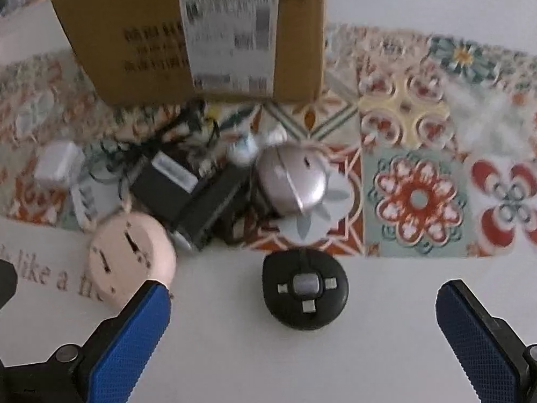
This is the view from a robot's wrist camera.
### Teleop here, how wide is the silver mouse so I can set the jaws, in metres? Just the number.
0.05

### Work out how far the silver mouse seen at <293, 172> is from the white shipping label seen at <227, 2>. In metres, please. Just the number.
0.13

